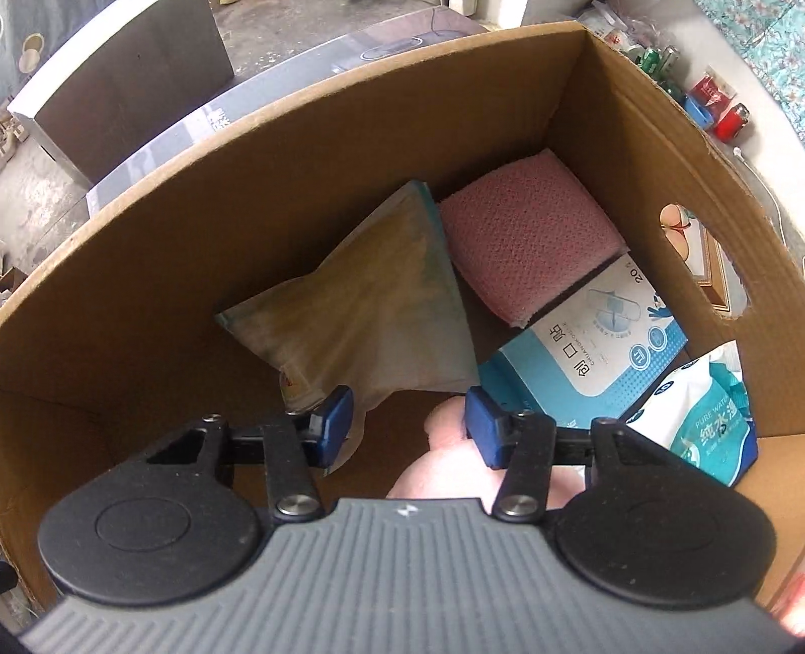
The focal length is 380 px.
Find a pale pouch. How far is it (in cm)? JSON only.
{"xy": [363, 312], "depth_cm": 16.7}
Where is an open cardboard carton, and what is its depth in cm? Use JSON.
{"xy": [302, 151], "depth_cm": 11.5}
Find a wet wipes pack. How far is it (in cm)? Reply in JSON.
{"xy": [705, 413], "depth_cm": 14.9}
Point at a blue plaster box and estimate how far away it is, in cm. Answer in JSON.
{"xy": [589, 352], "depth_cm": 18.0}
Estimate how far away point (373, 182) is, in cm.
15.5
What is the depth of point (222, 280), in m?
0.147
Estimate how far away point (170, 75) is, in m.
0.710
